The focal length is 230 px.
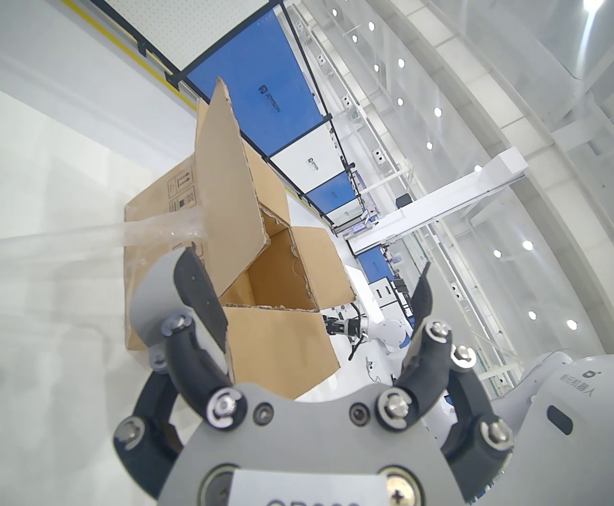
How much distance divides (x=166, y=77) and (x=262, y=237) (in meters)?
2.542

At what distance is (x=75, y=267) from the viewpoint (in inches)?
10.68

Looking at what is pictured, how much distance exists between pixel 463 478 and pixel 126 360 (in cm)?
36.4

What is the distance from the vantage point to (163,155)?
1.455 meters

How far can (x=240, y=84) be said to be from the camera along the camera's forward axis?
7.107 ft

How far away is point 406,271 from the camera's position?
6.916 meters

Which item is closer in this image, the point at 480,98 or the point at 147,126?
the point at 147,126

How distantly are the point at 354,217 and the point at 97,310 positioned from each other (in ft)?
19.924

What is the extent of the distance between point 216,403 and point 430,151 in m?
7.663

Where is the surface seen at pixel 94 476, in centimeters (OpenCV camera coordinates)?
(-21.8, 22.3, 20.0)

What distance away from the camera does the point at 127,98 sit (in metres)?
1.362

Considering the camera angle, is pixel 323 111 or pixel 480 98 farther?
pixel 480 98

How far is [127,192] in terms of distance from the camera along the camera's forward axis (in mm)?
386

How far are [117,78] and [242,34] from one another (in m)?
1.076

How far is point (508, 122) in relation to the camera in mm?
4207

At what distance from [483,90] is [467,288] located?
15.919ft

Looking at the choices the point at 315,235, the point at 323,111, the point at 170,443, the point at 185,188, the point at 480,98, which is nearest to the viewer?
the point at 170,443

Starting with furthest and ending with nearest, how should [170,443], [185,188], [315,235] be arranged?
[315,235] > [185,188] > [170,443]

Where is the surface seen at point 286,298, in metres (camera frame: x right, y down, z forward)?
(-0.063, 0.111, 0.560)

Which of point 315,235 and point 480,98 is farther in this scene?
point 480,98

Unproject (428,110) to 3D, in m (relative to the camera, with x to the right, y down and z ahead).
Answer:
(2.958, -3.640, 5.670)

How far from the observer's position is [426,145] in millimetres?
6397

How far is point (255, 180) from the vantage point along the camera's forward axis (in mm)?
475
